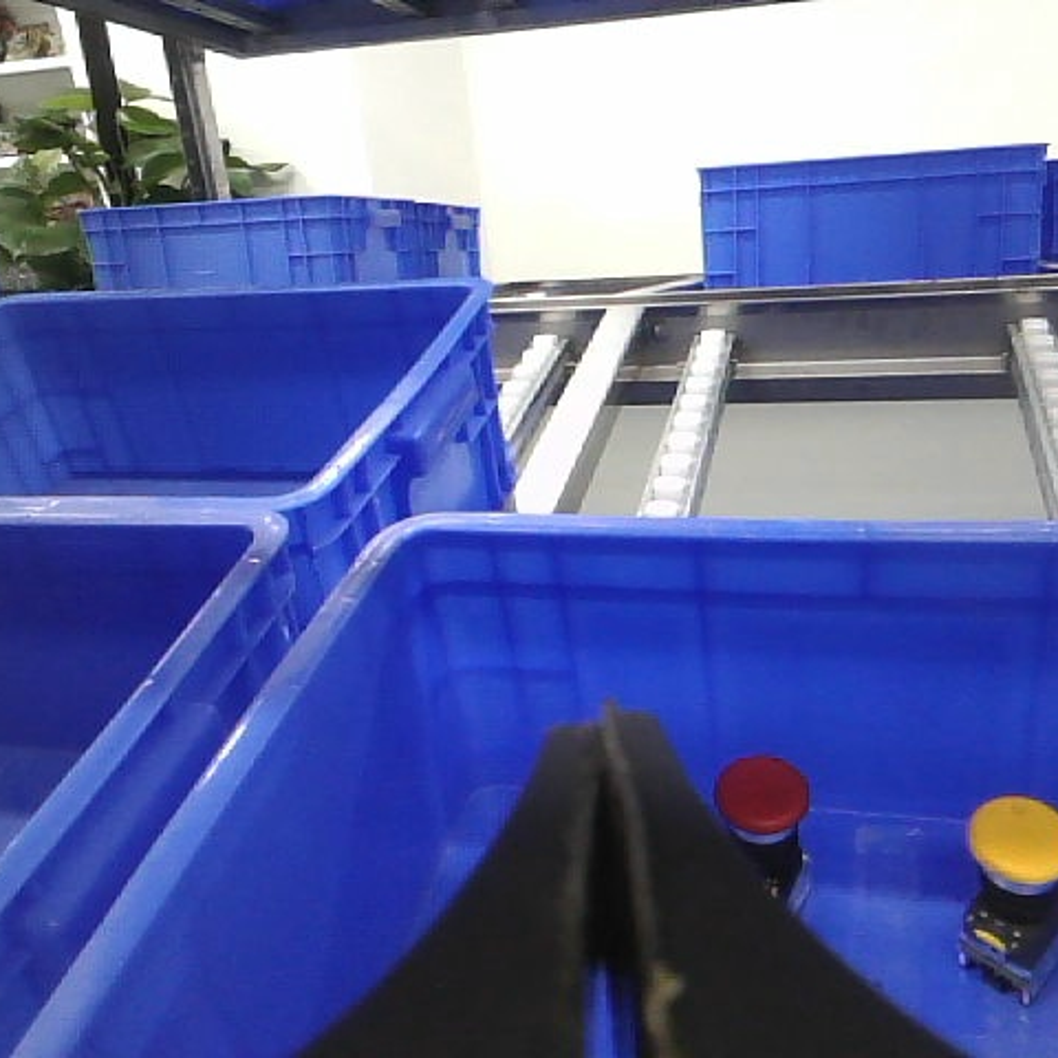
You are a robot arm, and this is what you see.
To decrease the gap between the red button near (761, 792) and the yellow button near (1021, 836) by moving only the red button near (761, 792), do I sweep it right or left in the image?
Answer:
Right
Suppose the yellow button near (1021, 836) gets packed so it sits right over the red button near (761, 792). In the photo, does the yellow button near (1021, 836) move left or right?
Answer:
Left
